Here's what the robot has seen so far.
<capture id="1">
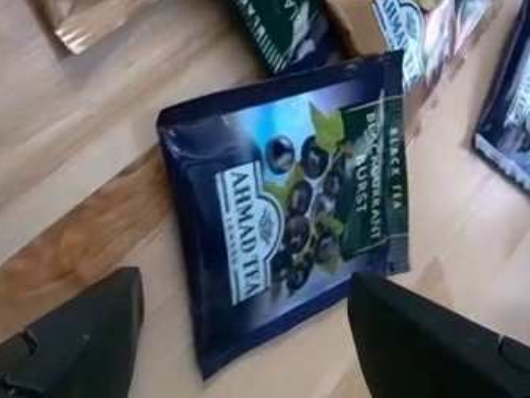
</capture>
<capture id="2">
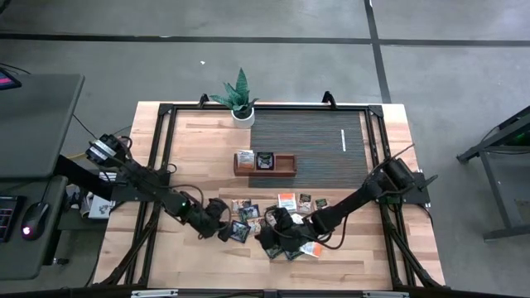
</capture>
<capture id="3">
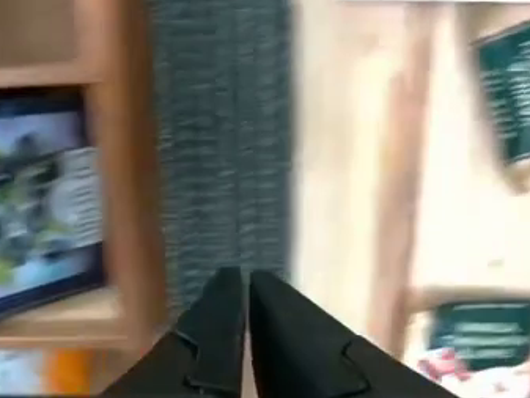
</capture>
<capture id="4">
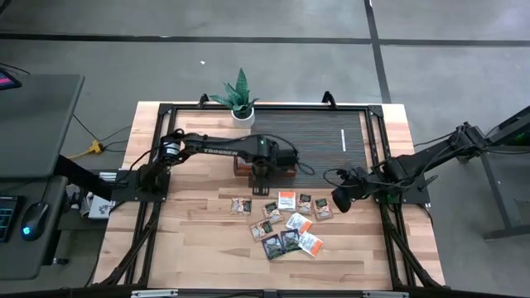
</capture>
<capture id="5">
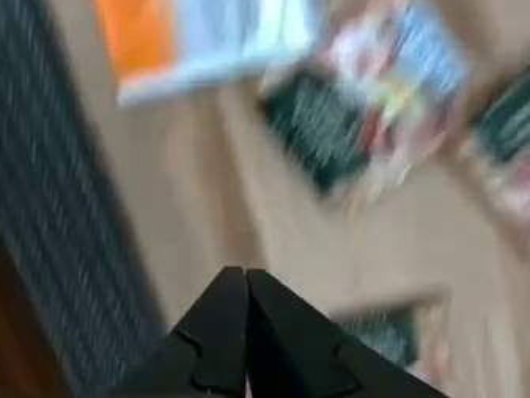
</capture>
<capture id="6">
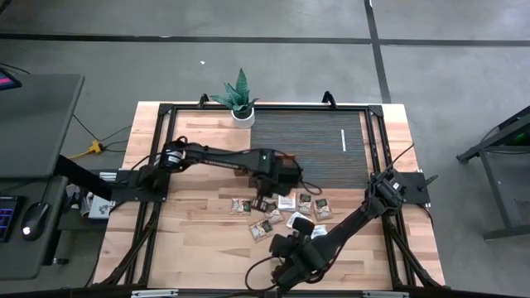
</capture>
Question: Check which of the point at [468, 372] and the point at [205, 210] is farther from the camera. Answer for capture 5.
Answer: I'd go with the point at [468, 372].

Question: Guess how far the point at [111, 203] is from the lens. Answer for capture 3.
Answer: Roughly 13.2 centimeters.

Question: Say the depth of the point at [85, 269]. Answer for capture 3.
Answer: The depth is 15.3 centimeters.

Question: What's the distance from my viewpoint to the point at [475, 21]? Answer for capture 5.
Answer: That's 18.1 centimeters.

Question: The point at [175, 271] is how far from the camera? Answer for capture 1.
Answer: Its depth is about 10.7 centimeters.

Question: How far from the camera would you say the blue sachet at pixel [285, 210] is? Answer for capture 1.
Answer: 12.0 centimeters.

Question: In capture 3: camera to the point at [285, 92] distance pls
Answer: It's 17.3 centimeters away.

